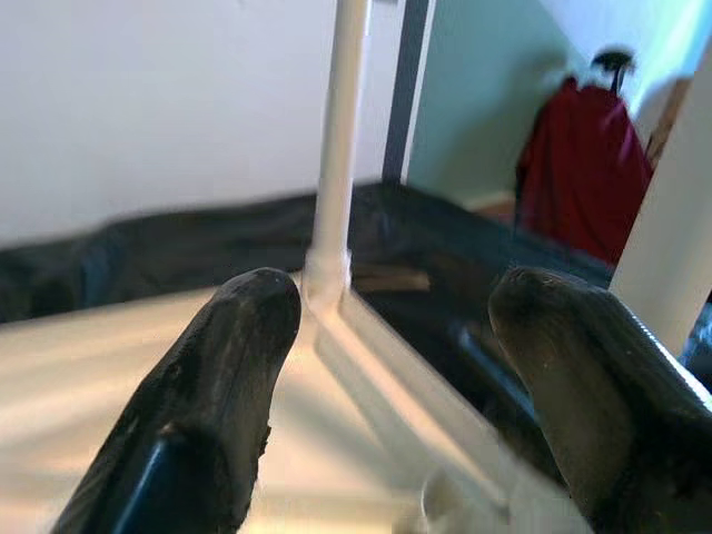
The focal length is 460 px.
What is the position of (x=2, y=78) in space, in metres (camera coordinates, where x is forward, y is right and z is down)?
(0.500, -0.398, -0.210)

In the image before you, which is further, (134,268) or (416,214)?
(416,214)

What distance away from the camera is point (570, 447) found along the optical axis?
2.93 inches

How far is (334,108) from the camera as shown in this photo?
41.6 cm

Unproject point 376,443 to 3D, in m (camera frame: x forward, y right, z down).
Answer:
(0.324, 0.011, 0.126)

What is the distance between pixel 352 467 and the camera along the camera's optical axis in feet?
0.981

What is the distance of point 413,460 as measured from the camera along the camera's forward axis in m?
0.302

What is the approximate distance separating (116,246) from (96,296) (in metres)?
0.108

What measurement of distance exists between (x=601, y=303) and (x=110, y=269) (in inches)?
20.36

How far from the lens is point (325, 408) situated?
0.355 meters

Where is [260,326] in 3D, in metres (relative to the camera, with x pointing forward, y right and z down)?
(0.078, -0.017, 0.010)

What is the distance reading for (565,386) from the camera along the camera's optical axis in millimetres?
75

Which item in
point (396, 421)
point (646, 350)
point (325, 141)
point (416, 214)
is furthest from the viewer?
point (416, 214)

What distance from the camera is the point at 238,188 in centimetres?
76.1

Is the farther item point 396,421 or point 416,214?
point 416,214

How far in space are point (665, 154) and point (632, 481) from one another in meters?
0.198

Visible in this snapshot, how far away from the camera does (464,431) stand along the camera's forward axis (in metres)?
0.327

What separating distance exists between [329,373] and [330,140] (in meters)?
0.214

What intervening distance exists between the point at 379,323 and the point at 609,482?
0.361 metres

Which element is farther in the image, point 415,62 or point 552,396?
point 415,62

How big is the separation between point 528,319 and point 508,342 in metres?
0.012

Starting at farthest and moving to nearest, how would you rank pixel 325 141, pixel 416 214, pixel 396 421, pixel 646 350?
1. pixel 416 214
2. pixel 325 141
3. pixel 396 421
4. pixel 646 350

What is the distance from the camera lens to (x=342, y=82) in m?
0.404
